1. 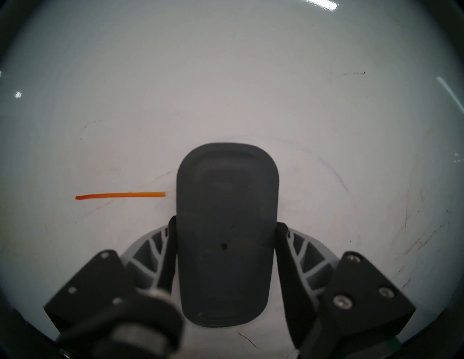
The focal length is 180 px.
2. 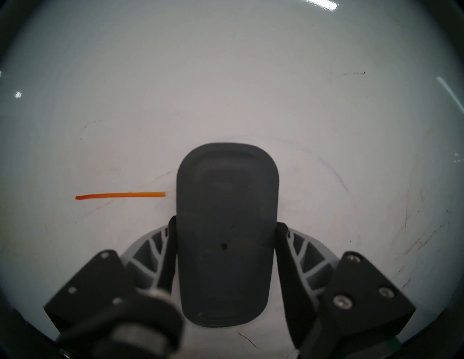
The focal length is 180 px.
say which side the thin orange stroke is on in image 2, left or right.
Left
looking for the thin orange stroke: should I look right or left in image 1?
Left
